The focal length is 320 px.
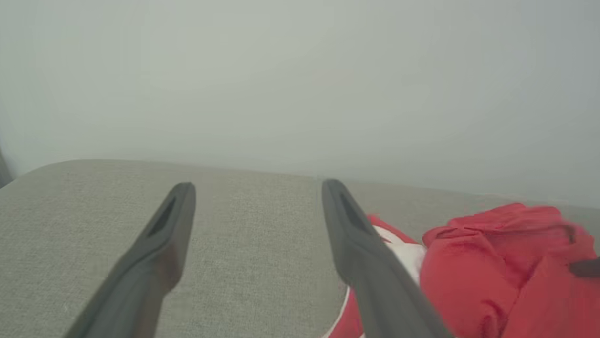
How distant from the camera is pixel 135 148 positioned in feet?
2.05

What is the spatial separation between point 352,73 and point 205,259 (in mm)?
408

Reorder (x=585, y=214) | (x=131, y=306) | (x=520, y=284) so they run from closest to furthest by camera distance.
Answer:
(x=131, y=306) → (x=520, y=284) → (x=585, y=214)

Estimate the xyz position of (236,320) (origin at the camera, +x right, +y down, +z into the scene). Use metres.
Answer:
(-0.049, 0.117, 0.244)

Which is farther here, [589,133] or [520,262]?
[589,133]

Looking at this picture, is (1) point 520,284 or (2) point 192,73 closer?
(1) point 520,284

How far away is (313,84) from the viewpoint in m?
0.57

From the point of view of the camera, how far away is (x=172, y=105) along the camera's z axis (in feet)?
1.92

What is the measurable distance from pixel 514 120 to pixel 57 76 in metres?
0.85

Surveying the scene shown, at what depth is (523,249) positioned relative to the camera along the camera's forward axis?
0.29 m

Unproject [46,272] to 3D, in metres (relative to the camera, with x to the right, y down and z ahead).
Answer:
(-0.220, 0.091, 0.258)

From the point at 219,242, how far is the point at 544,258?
288mm

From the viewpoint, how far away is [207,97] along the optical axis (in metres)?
0.58

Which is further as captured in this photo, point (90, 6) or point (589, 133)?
point (589, 133)

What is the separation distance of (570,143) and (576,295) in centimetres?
49.5

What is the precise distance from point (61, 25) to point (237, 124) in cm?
34.8

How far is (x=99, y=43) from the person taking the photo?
0.53 metres

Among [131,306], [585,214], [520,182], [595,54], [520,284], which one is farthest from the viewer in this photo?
[520,182]

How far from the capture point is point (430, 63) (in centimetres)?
56.0

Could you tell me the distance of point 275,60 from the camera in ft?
1.80

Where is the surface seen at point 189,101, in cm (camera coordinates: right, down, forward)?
(-20.5, -12.4, 58.1)

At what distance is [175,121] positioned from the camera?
0.60 metres

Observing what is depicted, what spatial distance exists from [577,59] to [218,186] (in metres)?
0.63
